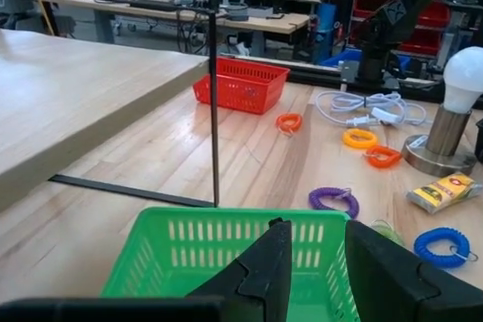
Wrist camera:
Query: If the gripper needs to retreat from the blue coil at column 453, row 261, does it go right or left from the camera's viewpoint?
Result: left
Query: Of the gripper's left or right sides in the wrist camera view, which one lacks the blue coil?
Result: left
